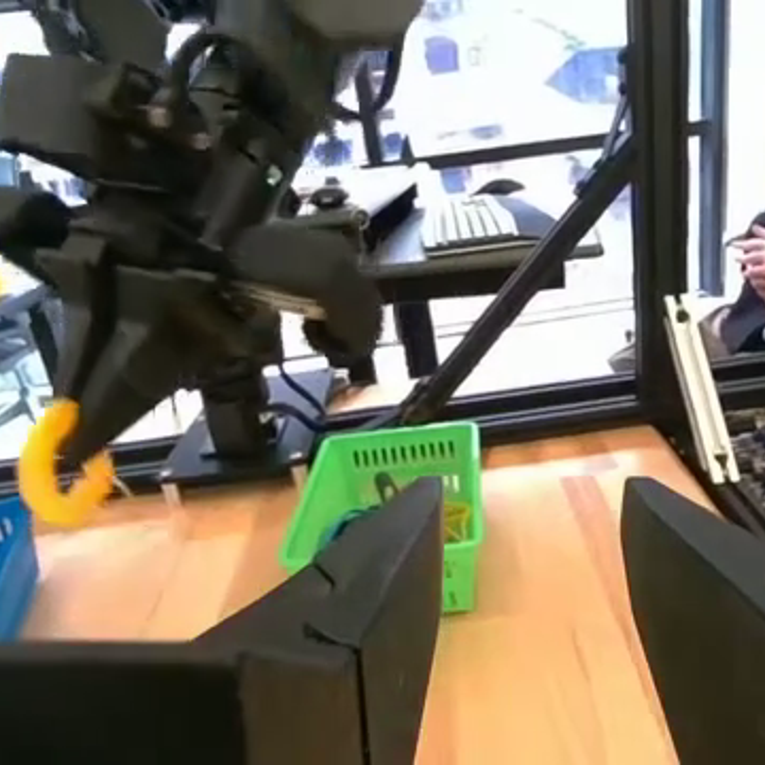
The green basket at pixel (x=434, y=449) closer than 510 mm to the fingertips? Yes.
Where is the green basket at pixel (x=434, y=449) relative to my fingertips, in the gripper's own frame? 36 mm to the left, 159 mm down and 364 mm forward.
